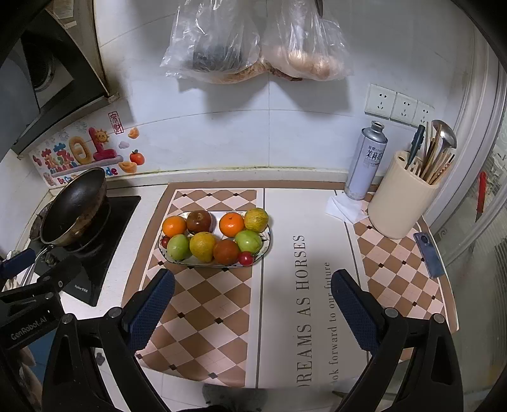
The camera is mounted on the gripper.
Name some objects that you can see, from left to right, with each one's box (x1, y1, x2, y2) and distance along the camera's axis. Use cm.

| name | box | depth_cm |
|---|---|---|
| black gas stove | [29, 196, 141, 306] | 43.6 |
| red cherry tomato | [130, 150, 145, 166] | 56.6 |
| oval fruit plate | [158, 211, 271, 267] | 42.5 |
| orange fruit | [162, 216, 187, 237] | 43.4 |
| green apple | [167, 234, 189, 261] | 40.4 |
| orange fruit | [219, 212, 244, 238] | 44.5 |
| green apple | [235, 230, 262, 254] | 40.8 |
| red cherry tomato | [238, 251, 254, 266] | 39.0 |
| white tissue | [325, 191, 367, 224] | 50.7 |
| metal spray can | [344, 121, 388, 200] | 40.3 |
| beige utensil holder | [368, 151, 440, 239] | 36.0 |

